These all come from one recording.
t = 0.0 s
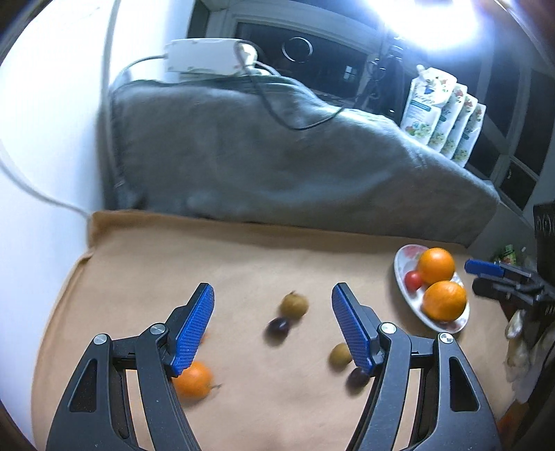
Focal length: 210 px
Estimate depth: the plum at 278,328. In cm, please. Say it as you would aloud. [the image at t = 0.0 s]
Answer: Twenty centimetres
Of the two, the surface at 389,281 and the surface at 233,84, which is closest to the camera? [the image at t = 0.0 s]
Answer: The surface at 233,84
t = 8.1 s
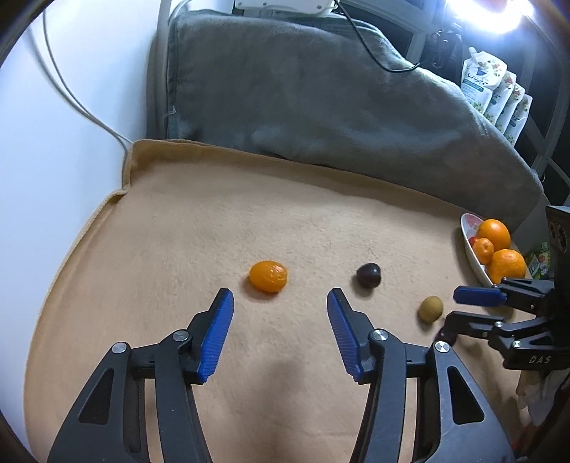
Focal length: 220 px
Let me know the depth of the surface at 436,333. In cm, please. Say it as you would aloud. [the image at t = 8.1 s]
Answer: Fifteen centimetres
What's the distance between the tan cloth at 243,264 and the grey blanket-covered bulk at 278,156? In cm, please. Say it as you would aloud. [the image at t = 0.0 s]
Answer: Fourteen centimetres
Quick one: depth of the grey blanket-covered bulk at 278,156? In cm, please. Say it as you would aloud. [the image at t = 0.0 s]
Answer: Twenty-four centimetres
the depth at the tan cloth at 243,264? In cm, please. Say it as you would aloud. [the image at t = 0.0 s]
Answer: Twenty-seven centimetres
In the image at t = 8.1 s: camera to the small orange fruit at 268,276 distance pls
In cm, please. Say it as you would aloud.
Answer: Fifteen centimetres
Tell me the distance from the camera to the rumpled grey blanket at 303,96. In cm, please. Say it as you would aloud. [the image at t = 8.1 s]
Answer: Twenty-one centimetres
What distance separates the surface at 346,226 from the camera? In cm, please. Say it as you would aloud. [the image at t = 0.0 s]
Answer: Thirty-one centimetres
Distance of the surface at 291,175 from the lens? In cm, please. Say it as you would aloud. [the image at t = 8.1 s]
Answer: Twenty-six centimetres
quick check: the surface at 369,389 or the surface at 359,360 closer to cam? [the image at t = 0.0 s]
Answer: The surface at 359,360
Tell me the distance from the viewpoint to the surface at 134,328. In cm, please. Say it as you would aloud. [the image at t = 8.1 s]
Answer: Twelve centimetres
